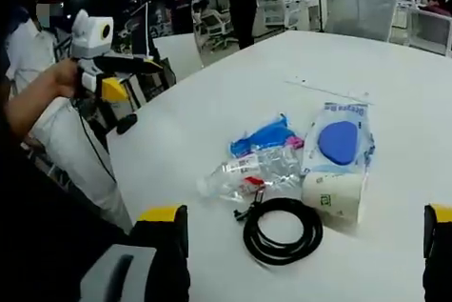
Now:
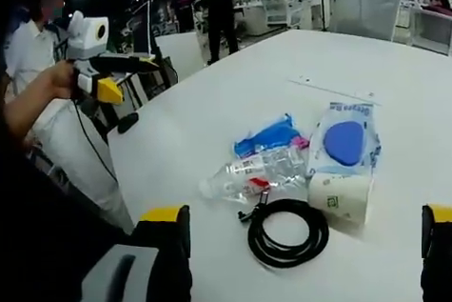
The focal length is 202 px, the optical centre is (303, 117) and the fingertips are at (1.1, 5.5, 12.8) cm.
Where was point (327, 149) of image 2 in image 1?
[322, 148]
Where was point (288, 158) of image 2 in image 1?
[283, 158]
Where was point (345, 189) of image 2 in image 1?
[338, 187]
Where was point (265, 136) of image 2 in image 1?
[260, 136]
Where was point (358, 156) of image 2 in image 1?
[352, 156]
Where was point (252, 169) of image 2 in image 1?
[248, 168]
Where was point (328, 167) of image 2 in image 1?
[322, 166]
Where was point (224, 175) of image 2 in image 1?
[220, 174]
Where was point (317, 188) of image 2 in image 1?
[310, 186]
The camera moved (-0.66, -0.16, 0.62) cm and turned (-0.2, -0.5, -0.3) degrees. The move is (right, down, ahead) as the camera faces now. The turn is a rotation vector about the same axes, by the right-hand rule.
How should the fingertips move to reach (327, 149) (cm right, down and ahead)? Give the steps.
Match in image 1: (322, 148)
Lens distortion: small
Without the rotation = (322, 148) rotated by (0.2, 0.5, 0.3) degrees = (324, 147)
Disparity in x = 324 - 327 = -3 px, too small to triangulate
Estimated depth ≈ 37.4 cm
Right of the camera ≈ 4.7 cm
Down from the camera ≈ 5.9 cm
Offset = (right, down, depth) - fingertips = (4.7, 5.9, 37.4) - (1.1, 5.5, 12.8) = (3.6, 0.4, 24.6) cm
If I closed now, would that point be between the fingertips? no
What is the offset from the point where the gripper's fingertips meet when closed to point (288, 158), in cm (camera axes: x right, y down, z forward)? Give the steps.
Match in image 1: (283, 158)
Lens distortion: small
Without the rotation = (283, 158) rotated by (0.2, 0.5, 0.3) degrees = (285, 157)
Disparity in x = 285 - 288 = -3 px, too small to triangulate
Estimated depth ≈ 31.4 cm
Right of the camera = (x - centre x) * depth / focal length = (288 - 303) * 31.4 / 202 = -2.3 cm
Down from the camera = (y - centre y) * depth / focal length = (158 - 117) * 31.4 / 202 = 6.4 cm
Offset = (right, down, depth) - fingertips = (-2.3, 6.4, 31.4) - (1.1, 5.5, 12.8) = (-3.4, 0.9, 18.6) cm
If I closed now, would that point be between the fingertips? no
